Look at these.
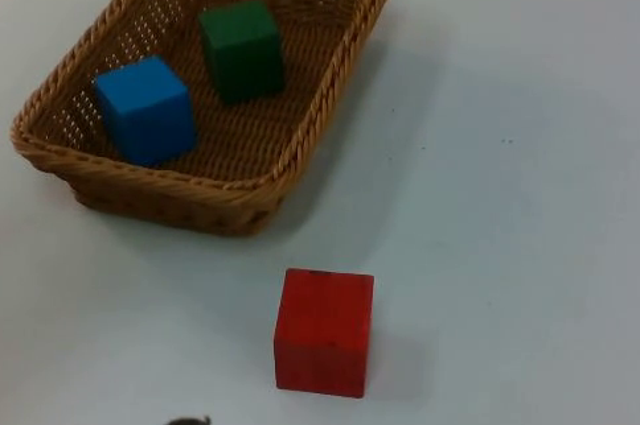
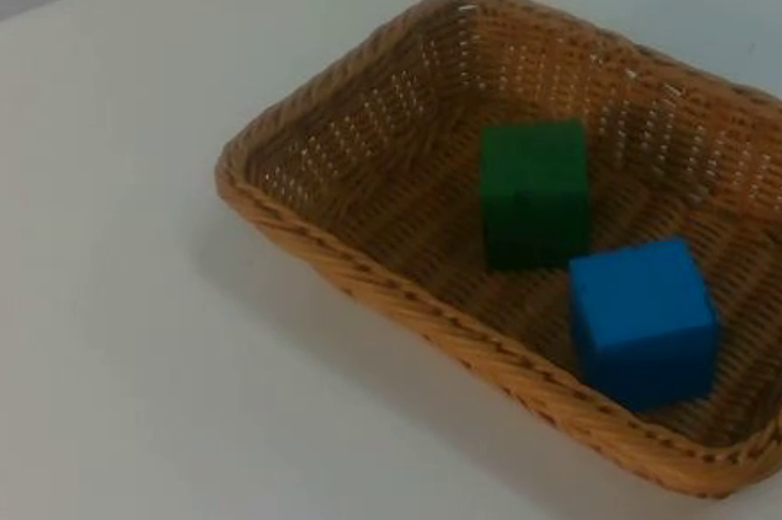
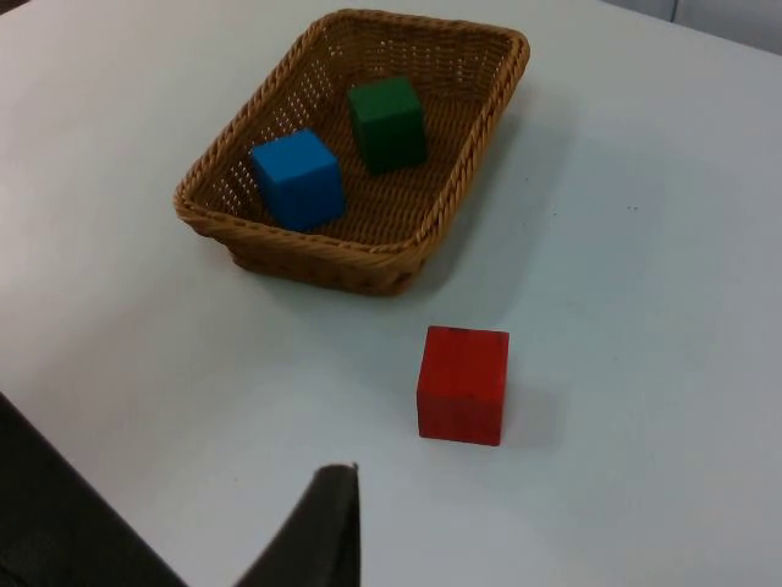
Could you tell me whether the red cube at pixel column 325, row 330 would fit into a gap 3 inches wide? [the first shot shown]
yes
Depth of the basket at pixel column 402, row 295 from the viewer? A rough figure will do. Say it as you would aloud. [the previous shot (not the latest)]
eighteen inches
